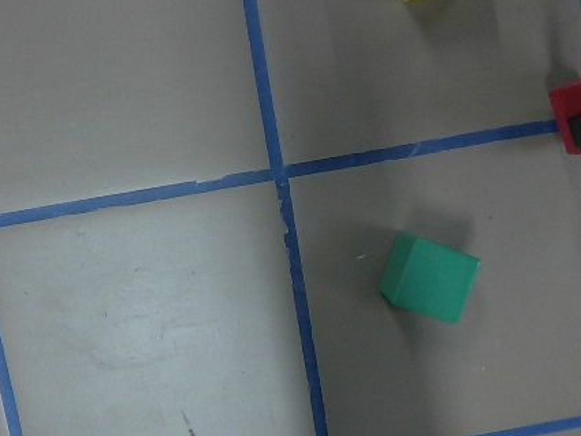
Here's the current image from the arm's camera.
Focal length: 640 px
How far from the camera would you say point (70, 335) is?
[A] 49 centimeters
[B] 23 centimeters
A
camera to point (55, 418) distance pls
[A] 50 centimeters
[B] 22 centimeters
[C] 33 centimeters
A
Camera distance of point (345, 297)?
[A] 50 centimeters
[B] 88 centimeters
A
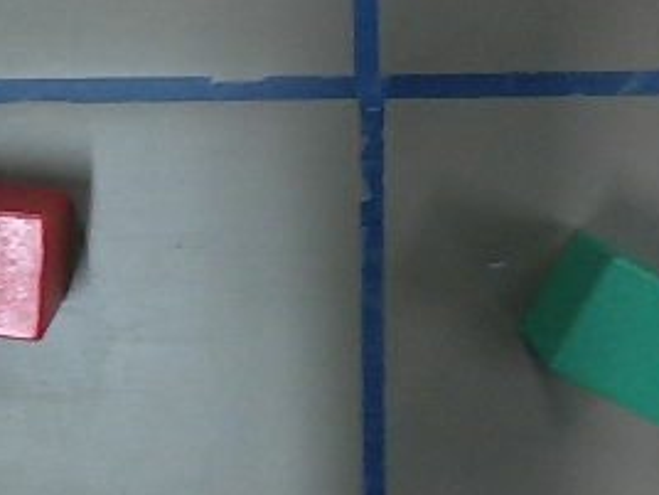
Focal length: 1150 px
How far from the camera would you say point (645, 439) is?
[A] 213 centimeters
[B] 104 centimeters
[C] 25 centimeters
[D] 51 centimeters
D
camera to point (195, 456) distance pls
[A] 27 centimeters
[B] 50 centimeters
B
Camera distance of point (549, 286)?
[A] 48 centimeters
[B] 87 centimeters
A
